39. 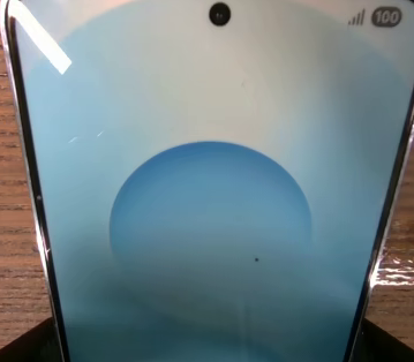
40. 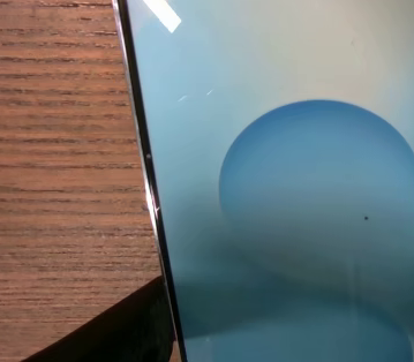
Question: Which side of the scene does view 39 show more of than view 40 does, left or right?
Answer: right

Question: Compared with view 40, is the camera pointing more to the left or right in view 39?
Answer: right

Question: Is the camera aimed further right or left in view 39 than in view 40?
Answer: right

